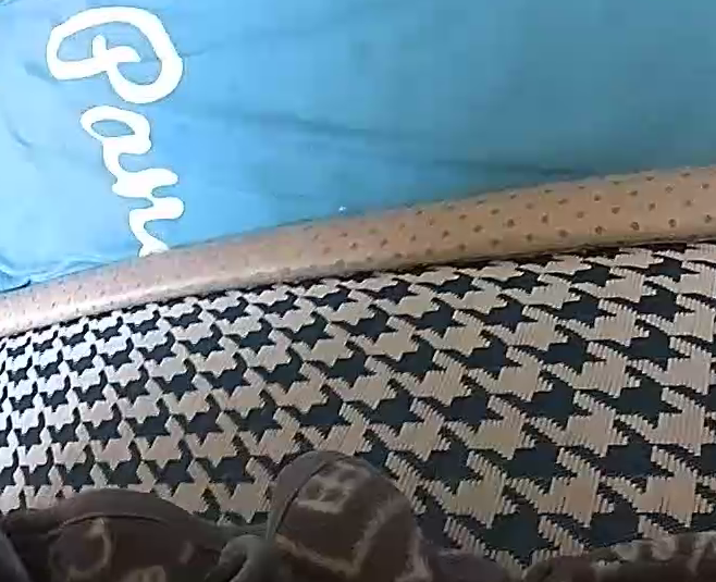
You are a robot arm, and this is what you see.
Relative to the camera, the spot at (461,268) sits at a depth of 12 inches.
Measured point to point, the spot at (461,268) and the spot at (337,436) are 4 inches apart.
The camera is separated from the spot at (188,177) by 15 inches.
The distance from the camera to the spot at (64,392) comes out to 13 inches.
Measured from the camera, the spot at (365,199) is 14 inches away.
